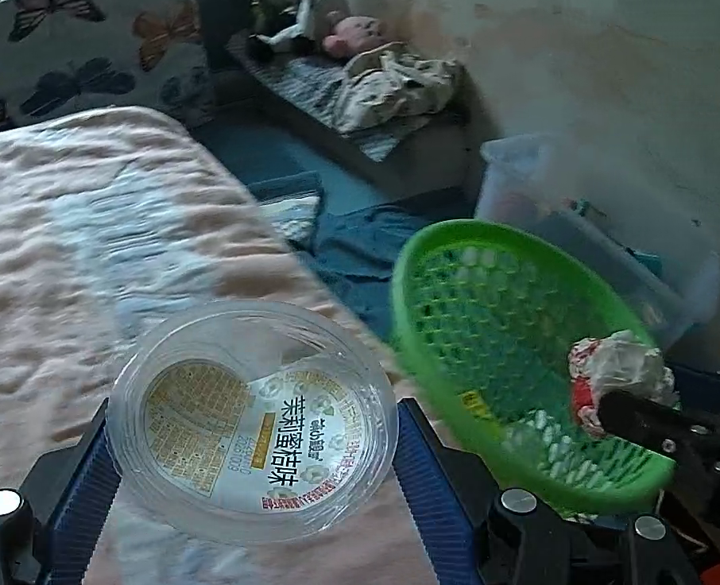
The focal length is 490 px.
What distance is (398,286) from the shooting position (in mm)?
318

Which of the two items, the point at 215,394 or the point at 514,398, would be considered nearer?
the point at 215,394

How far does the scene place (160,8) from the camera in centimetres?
95.1

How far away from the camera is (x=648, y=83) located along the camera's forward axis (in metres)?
0.741

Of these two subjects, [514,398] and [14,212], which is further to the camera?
[514,398]

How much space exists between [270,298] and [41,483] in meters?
0.241

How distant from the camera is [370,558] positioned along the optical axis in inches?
7.93

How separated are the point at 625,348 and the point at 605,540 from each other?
0.445ft

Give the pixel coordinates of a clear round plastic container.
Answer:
(252, 418)

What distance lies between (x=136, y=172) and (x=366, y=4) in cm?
105.0

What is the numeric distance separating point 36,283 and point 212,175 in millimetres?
192

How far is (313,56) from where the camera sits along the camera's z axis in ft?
3.719

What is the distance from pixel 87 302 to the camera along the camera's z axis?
26.7 cm

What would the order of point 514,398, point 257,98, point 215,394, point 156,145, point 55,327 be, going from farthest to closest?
point 257,98 > point 514,398 > point 156,145 > point 55,327 > point 215,394

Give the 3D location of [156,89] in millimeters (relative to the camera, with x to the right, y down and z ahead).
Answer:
(-464, -485, 1012)

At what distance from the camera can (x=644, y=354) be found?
19.0 cm

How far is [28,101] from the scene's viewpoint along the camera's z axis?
812mm

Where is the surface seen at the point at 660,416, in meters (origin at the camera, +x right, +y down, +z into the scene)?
(0.122, 0.048, 0.163)
